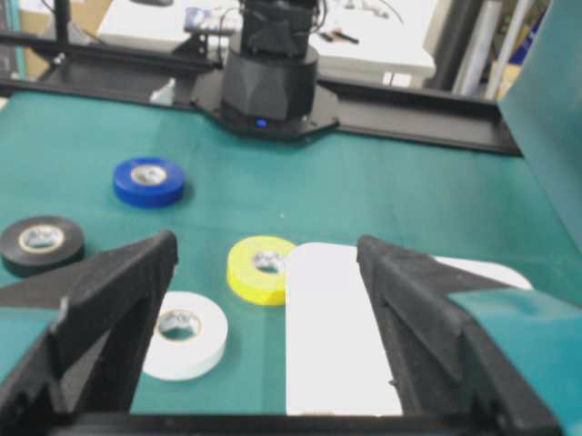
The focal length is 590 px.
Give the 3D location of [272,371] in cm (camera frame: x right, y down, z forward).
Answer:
(-1.1, 11.3, 45.9)

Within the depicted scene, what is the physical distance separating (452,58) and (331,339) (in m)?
2.010

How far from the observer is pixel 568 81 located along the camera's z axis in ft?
2.403

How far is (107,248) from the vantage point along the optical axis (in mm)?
552

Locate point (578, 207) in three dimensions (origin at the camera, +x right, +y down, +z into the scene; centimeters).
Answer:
(33.1, -2.2, 66.9)

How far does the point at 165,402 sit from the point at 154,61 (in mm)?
656

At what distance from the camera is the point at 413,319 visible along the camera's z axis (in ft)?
0.378

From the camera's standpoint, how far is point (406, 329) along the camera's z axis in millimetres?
127

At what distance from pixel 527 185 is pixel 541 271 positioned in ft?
0.637

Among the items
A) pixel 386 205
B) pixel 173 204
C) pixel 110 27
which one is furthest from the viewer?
pixel 110 27

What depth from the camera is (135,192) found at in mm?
603

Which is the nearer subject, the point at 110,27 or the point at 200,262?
the point at 200,262

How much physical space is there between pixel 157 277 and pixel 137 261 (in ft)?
0.076

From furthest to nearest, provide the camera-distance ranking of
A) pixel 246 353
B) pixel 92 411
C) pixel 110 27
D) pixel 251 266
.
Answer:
pixel 110 27 → pixel 251 266 → pixel 246 353 → pixel 92 411

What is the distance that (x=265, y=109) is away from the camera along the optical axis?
791mm

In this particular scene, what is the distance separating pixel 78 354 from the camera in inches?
4.04

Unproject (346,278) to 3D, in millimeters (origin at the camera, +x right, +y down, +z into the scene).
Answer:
(54, 47, 536)

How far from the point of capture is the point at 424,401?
0.388 ft

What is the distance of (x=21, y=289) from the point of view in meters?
0.103

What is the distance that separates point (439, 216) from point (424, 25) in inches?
65.04

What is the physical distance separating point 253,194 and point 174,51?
0.457 meters

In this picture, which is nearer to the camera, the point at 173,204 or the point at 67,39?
the point at 173,204
